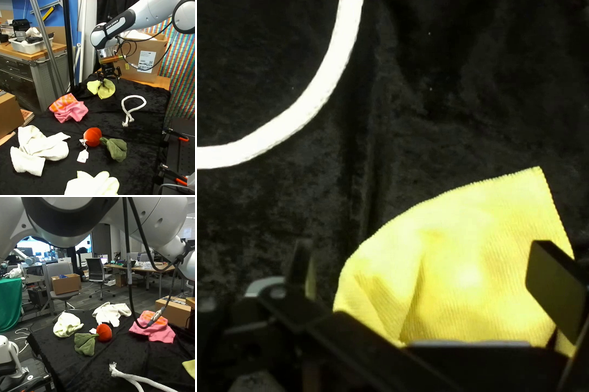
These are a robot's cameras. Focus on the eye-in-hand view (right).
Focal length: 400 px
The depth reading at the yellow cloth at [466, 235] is 21.6 cm.
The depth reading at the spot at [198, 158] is 23.7 cm.
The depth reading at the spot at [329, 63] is 23.5 cm.
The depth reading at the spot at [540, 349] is 10.0 cm.
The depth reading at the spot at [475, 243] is 21.5 cm.
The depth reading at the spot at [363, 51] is 23.8 cm.
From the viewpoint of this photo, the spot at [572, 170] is 23.2 cm away.
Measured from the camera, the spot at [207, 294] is 24.3 cm away.
